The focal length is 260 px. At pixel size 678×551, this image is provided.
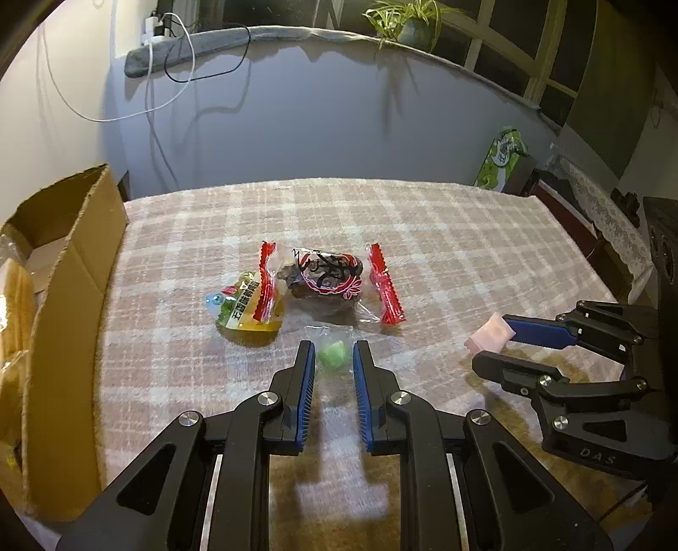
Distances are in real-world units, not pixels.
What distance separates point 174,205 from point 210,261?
0.299 feet

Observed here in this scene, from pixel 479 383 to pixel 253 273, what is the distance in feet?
0.535

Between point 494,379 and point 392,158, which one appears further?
point 392,158

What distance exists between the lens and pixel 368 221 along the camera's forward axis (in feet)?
0.749

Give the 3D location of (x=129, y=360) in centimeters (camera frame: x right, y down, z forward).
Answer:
(-12.4, 4.8, 11.7)

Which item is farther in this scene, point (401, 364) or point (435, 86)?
point (435, 86)

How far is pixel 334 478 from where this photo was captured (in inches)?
3.96

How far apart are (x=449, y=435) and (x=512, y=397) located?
119 millimetres

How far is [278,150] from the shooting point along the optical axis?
603 mm

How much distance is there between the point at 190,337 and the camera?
13.7 cm

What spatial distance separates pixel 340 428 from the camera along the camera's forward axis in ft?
0.393

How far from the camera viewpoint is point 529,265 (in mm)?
233

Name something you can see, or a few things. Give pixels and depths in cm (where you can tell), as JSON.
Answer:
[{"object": "open cardboard box", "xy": [71, 271]}, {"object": "yellow jelly pack", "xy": [243, 307], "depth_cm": 13.8}, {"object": "red-ended wrapper", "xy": [326, 276], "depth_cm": 14.4}, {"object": "pink plaid cloth", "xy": [445, 237], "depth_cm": 23.4}]

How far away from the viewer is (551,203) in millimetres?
619

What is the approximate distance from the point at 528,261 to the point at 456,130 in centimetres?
63.4

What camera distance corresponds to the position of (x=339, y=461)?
0.107m

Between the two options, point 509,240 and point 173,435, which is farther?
point 509,240

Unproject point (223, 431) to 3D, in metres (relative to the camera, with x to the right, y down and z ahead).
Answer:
(-0.034, 0.046, 0.066)
